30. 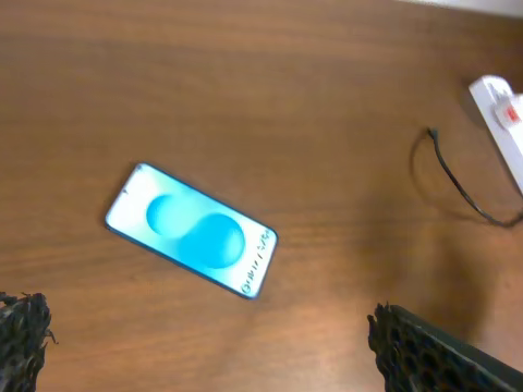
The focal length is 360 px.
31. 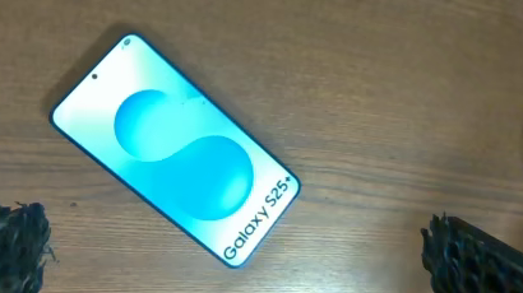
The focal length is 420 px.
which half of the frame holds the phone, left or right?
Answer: left
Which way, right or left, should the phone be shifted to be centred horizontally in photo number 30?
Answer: right
